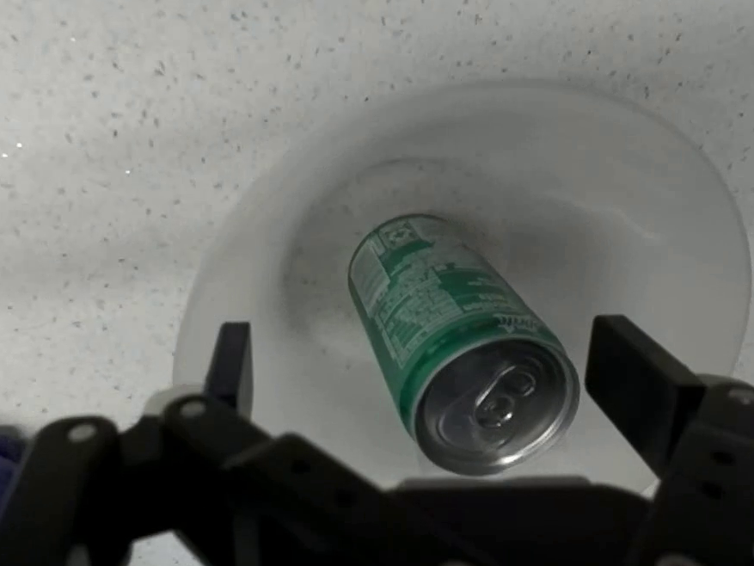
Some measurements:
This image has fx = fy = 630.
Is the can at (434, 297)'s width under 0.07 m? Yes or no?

Yes.

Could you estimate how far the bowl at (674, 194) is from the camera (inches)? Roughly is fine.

12

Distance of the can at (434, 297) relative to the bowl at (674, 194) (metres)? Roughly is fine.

0.16

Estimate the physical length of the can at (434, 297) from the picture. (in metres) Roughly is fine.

0.11

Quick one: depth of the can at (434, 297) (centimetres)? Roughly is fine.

21

